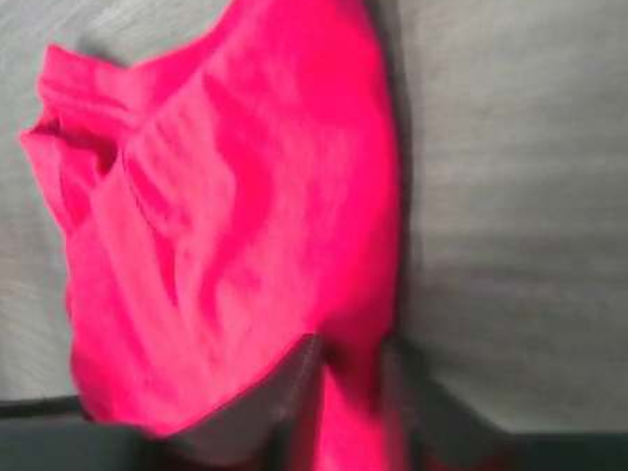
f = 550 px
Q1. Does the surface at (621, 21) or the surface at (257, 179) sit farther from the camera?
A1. surface at (257, 179)

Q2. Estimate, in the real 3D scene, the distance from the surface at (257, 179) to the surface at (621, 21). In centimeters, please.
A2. 9.3

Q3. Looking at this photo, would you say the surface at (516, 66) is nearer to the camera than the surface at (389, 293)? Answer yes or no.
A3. Yes

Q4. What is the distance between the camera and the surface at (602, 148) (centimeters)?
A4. 9.7

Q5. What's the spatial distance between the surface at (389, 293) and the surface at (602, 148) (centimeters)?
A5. 6.1

